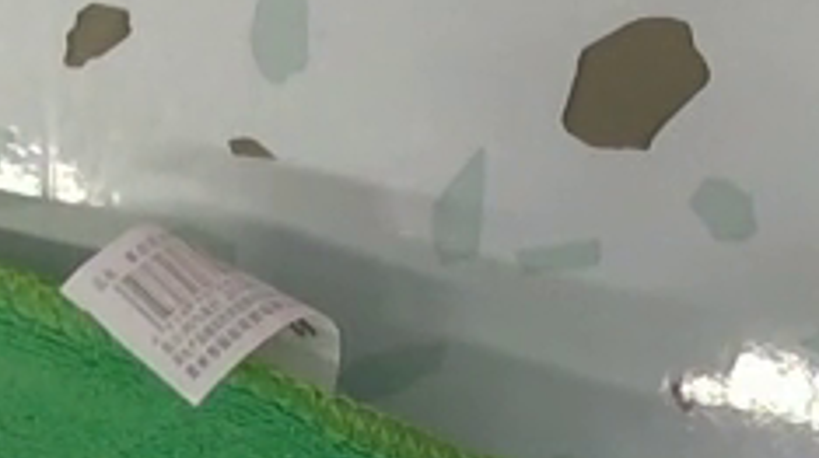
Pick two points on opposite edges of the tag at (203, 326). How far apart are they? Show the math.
Real size ≈ 1.6 cm
Endpoints: (173, 386), (233, 268)
Size in the image = sqrt((233 - 173)^2 + (386 - 268)^2) = 132 px
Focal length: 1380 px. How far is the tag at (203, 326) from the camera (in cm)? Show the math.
Distance = focal length * real size / size in the image = 1380 * 1.6 / 132 = 16.7 cm
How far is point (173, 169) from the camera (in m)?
0.177
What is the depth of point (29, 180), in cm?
17.9
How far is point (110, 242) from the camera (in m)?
0.172
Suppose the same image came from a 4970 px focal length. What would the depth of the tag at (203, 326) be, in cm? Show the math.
Distance = focal length * real size / size in the image = 4970 * 1.6 / 132 = 60.2 cm
